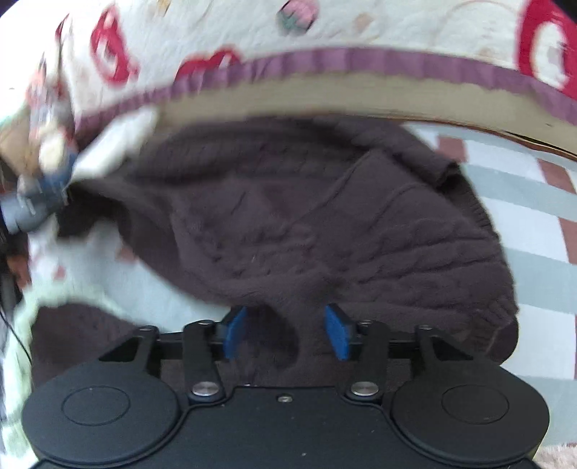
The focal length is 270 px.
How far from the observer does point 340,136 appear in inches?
11.67

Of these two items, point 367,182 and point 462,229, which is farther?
point 367,182

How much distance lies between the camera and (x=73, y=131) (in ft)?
2.18

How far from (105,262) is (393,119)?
0.50 meters

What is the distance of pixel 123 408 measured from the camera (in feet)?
0.14

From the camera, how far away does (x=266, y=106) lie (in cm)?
46.2

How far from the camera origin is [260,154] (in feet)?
1.10

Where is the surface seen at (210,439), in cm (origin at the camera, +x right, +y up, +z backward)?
(-1.4, -3.7, -4.1)

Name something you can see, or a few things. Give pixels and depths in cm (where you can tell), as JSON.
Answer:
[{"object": "dark brown knitted sweater", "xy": [325, 217], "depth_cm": 25.6}, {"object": "checked bedsheet", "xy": [523, 231]}]

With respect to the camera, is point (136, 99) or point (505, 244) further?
point (136, 99)

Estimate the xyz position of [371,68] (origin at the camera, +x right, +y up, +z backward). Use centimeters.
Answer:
(12.9, 26.7, -31.6)

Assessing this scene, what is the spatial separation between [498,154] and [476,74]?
121 millimetres

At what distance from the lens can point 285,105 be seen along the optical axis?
1.459 ft

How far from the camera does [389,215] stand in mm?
217

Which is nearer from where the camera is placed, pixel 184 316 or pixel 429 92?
pixel 184 316

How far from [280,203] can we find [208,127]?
0.17m

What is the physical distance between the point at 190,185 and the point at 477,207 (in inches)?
13.42

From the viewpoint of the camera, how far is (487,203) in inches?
9.52
